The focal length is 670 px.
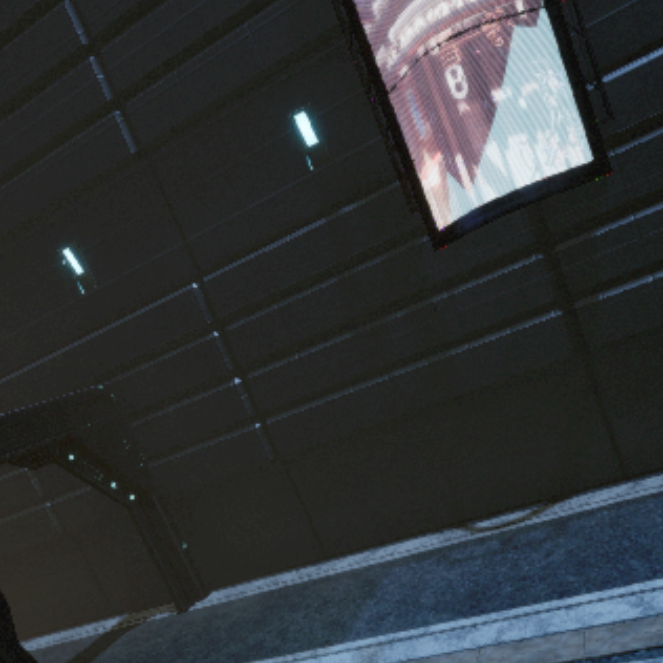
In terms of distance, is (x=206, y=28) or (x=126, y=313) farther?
(x=126, y=313)

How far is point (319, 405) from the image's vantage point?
1242cm

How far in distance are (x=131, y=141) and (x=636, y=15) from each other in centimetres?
844

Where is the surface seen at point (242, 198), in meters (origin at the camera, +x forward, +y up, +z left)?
(12.67, 2.20, 1.50)

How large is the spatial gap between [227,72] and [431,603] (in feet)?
29.9

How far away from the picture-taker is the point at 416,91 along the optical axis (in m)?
11.3

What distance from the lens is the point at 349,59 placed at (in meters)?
11.6

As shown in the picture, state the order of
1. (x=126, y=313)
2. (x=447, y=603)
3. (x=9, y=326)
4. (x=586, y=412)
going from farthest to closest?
(x=9, y=326), (x=126, y=313), (x=586, y=412), (x=447, y=603)

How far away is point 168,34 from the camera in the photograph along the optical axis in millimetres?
12530

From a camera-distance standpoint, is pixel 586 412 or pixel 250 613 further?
pixel 250 613

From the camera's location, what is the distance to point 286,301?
1243 centimetres

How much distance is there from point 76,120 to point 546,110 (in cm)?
828

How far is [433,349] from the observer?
11.5m

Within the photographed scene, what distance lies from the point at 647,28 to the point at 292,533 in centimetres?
1031

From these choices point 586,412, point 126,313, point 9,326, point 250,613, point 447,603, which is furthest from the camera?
point 9,326

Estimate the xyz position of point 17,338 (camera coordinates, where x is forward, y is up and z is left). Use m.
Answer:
(15.18, -0.31, 6.59)

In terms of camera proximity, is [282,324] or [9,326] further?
[9,326]

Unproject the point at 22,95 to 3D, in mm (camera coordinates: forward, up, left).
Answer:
(13918, 4085, 5546)

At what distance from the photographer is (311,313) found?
12.2 metres

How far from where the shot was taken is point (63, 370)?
14560 millimetres

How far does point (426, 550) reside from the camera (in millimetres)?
11246

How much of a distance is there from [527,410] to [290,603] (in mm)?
5408

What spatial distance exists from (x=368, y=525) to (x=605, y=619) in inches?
247
